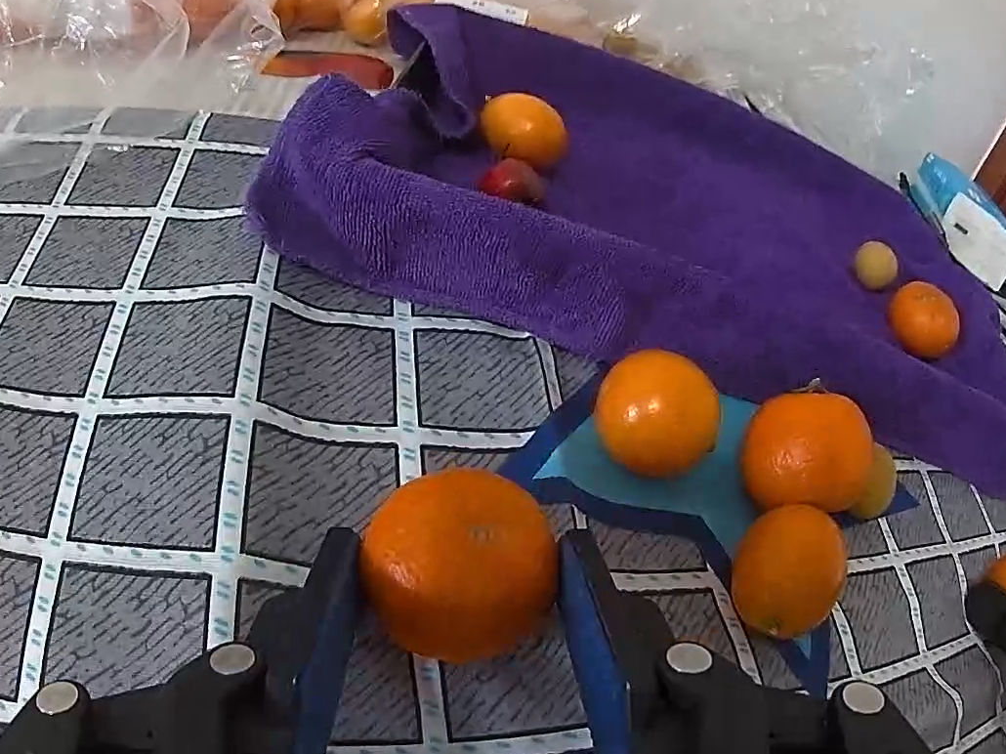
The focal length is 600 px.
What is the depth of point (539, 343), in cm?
18.0
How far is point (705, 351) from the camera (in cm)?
17.7
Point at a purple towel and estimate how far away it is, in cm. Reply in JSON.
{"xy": [693, 227], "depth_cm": 24.8}
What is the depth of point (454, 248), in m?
0.17
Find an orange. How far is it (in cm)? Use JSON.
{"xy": [460, 549], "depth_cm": 10.4}
